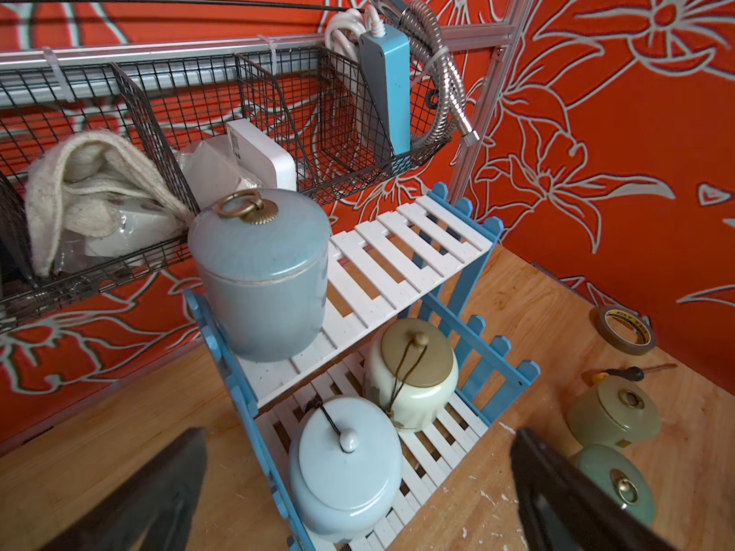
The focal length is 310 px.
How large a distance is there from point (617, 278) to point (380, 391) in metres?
0.63

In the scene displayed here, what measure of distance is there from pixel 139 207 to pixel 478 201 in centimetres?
82.5

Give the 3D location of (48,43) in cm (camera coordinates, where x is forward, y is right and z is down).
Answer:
(23.6, -26.1, -17.7)

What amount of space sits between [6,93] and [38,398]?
377mm

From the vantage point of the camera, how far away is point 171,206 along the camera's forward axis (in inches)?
9.55

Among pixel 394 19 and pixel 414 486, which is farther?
pixel 414 486

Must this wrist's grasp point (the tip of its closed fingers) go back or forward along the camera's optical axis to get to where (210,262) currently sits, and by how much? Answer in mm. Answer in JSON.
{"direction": "forward", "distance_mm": 59}

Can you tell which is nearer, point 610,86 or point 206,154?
point 206,154

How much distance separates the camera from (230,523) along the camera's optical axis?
369 millimetres

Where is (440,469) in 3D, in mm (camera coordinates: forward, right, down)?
(425, 96, 242)

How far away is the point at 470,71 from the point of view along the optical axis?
67.6 cm

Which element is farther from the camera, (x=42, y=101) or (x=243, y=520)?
(x=243, y=520)

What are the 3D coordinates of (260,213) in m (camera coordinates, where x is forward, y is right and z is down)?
(0.170, -0.060, -0.033)

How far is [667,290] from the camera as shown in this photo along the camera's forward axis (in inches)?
25.60

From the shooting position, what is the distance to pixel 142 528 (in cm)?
7.1

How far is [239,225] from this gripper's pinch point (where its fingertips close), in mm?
121

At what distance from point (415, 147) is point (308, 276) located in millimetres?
293

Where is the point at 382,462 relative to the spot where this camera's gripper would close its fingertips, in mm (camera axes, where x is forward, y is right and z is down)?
(214, 18, 124)

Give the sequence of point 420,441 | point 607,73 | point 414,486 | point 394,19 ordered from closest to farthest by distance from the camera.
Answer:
point 394,19
point 414,486
point 420,441
point 607,73

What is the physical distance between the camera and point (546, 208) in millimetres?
756

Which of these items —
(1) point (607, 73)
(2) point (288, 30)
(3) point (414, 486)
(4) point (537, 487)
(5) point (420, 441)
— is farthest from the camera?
(1) point (607, 73)

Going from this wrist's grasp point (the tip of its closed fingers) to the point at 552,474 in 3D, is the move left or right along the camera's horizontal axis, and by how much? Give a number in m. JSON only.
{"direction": "right", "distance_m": 0.048}

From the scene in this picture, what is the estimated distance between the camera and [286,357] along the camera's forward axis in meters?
0.22

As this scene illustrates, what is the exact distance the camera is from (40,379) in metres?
0.39

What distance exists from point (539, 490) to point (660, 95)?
0.74 metres

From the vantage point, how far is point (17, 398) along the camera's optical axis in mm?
381

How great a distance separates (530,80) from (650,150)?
0.26 m
